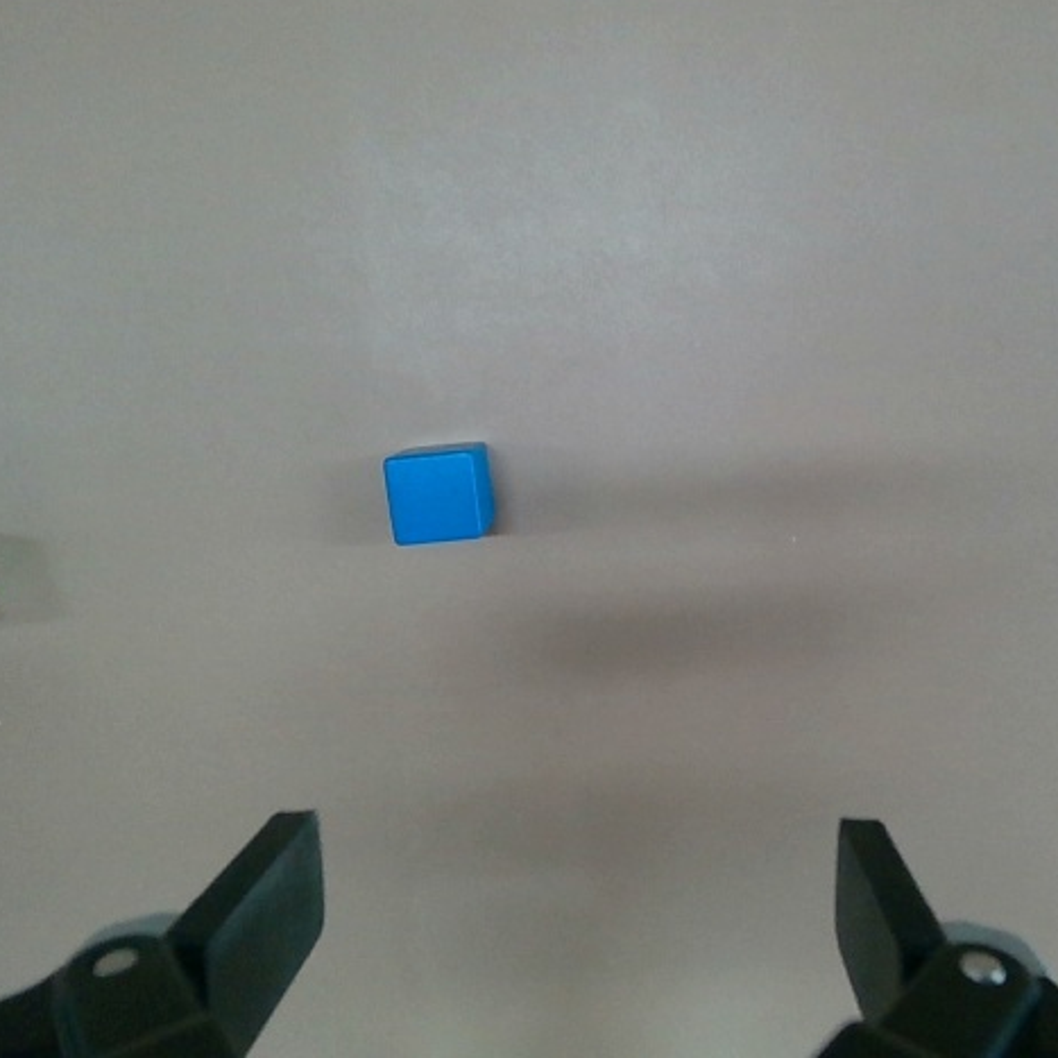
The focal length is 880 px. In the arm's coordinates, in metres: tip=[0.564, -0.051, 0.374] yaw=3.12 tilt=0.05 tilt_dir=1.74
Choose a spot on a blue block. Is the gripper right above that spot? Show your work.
Blue block: pixel (440, 497)
Where the gripper would land: (614, 513)
Offset right in the picture ≈ -0.095 m
Offset up in the picture ≈ 0.019 m
Picture right, in the arm's axes = (cos(yaw), sin(yaw)) = (cos(3.12), sin(3.12)) = (-1.000, 0.022)
Picture up, in the arm's axes = (-sin(yaw), cos(yaw)) = (-0.022, -1.000)
Move = offset right * picture right + offset up * picture up = -0.095 * (-1.000, 0.022) + 0.019 * (-0.022, -1.000) = (0.095, -0.021) m
New position = tip + move = (0.564, -0.051) + (0.095, -0.021) = (0.659, -0.072) m
Length of the move = sqrt(0.095^2 + (-0.021)^2) = 0.097 m
Lined up (within 0.02 m)? 0.097 >= 0.02, so no
